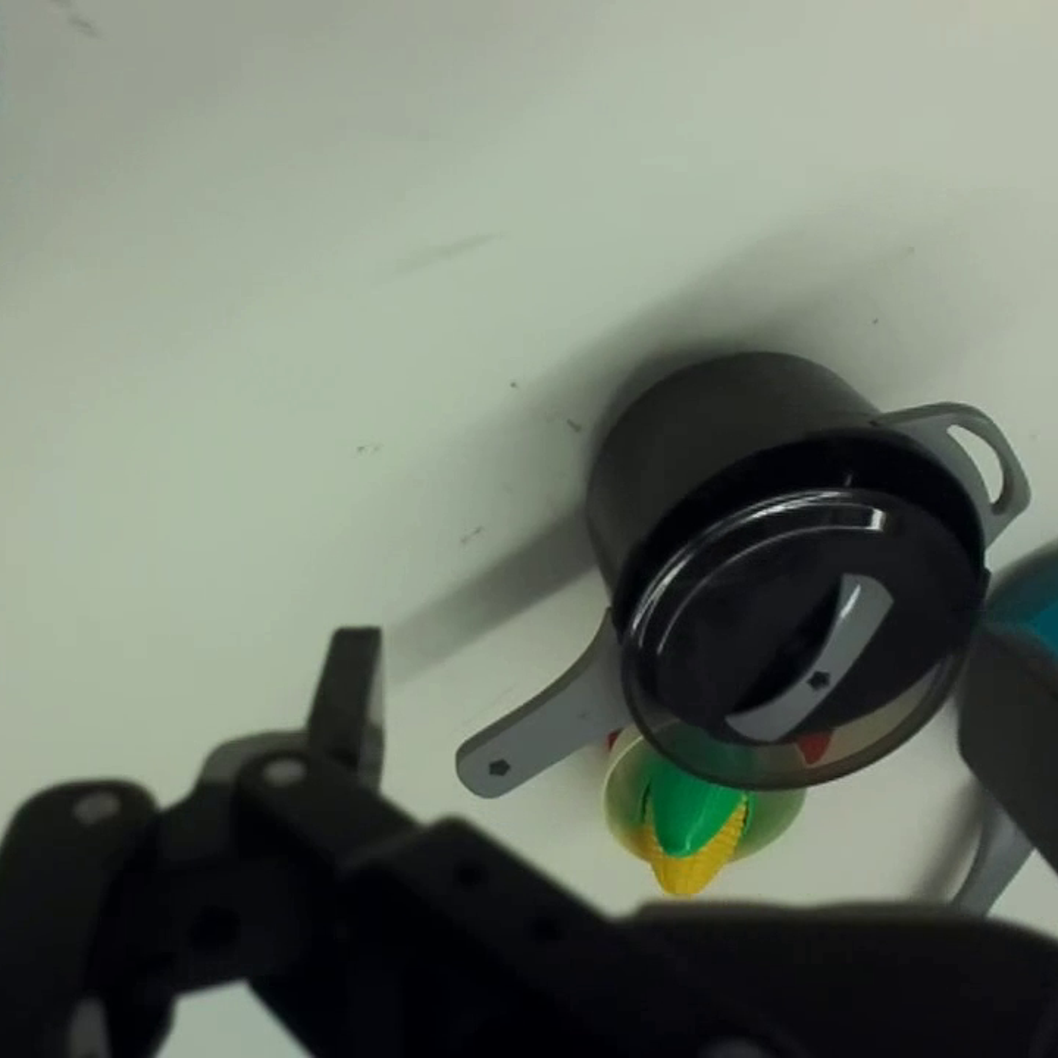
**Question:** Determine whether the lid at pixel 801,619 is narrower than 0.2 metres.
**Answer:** yes

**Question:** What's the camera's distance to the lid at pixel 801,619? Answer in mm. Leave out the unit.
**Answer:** 321

